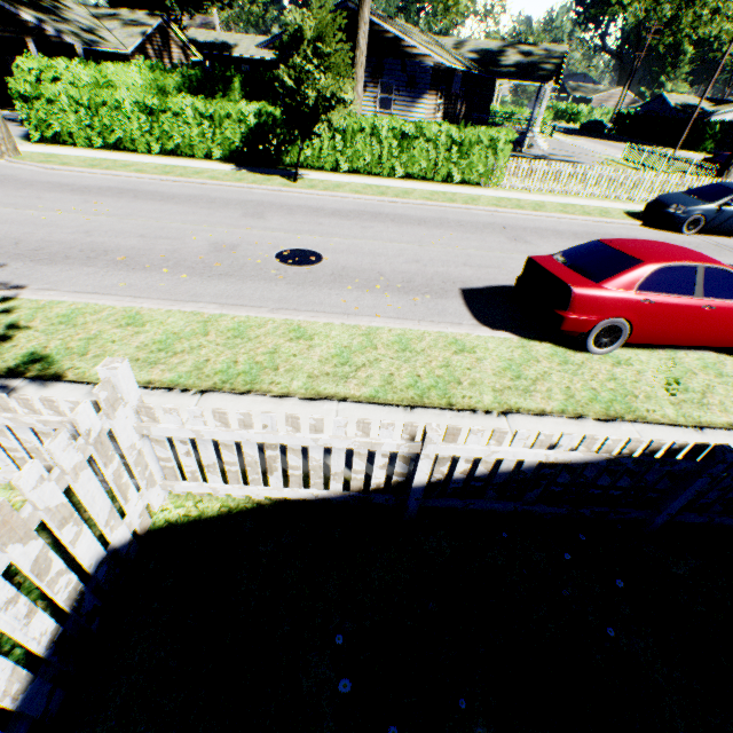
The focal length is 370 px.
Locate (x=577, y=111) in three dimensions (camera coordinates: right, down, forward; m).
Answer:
(37.62, -45.37, 65.25)

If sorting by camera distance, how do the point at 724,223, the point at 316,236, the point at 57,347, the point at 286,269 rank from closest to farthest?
the point at 57,347 < the point at 286,269 < the point at 316,236 < the point at 724,223

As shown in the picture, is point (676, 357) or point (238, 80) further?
point (238, 80)

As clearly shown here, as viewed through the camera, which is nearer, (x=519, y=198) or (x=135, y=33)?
(x=519, y=198)

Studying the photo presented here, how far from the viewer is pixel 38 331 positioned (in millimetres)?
5477

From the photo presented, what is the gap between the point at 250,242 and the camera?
9242 mm

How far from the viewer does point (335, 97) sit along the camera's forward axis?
1187cm

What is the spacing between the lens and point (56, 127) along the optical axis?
50.4 feet

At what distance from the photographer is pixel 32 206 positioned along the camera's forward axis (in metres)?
9.90

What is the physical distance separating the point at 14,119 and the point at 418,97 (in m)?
22.8

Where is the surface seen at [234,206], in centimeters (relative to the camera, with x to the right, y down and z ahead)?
(-413, -499, 1145)

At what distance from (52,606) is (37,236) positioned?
29.3 ft

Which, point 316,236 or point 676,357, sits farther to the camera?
point 316,236

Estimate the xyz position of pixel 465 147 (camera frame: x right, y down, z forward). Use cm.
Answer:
(425, -941, 1572)

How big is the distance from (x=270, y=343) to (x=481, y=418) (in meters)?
3.33

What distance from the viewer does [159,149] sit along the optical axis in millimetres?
15773

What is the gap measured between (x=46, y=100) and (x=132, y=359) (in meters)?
17.5

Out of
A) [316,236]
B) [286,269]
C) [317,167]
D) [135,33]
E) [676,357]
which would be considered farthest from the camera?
[135,33]

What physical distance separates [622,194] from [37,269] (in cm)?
2171

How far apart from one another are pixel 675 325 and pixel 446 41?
117ft

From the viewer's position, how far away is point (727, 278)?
589 centimetres

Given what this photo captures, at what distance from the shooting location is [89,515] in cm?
349

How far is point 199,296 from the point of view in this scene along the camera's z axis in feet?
22.8
